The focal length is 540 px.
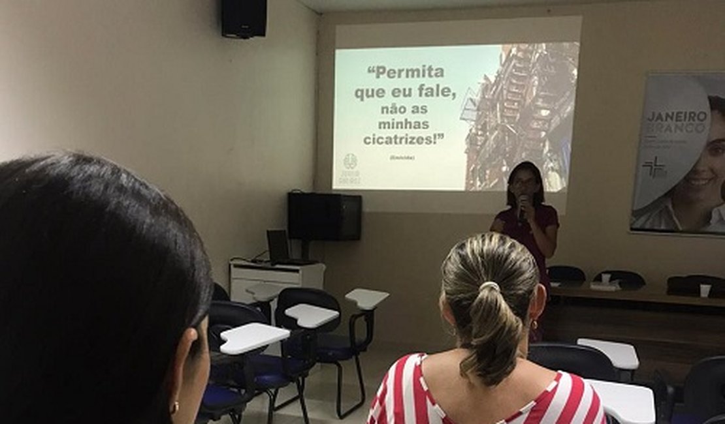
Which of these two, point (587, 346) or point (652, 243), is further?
point (652, 243)

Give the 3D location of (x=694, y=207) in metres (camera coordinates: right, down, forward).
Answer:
(2.55, -0.03, 4.16)

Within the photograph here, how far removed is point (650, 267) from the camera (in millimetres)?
4285

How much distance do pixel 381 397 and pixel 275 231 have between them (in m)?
3.07

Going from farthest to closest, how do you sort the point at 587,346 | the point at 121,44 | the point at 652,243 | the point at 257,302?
the point at 652,243 → the point at 257,302 → the point at 121,44 → the point at 587,346

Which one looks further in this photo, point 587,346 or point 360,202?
point 360,202

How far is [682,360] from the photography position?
3.44 m

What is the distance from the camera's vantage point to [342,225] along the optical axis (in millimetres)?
4578

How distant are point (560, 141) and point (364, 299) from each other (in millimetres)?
2228

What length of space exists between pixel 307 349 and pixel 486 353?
2.01 m

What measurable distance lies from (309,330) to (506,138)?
8.46 feet

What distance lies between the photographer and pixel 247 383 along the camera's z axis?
2.46 m

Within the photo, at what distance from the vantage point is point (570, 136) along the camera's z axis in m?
4.40

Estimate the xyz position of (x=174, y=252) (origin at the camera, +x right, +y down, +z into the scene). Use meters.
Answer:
(-0.14, 0.03, 0.41)

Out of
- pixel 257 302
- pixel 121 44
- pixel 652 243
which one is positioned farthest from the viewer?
pixel 652 243

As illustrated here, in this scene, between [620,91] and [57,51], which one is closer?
[57,51]

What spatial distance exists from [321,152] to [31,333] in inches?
186

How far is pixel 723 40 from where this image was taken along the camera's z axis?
4.07 m

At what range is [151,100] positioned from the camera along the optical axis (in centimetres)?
304

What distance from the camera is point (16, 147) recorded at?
2.27 meters

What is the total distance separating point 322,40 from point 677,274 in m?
3.58

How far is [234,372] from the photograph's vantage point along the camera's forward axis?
2.60 meters

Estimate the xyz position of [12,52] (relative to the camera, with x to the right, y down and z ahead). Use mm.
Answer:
(-1448, -660, 2240)
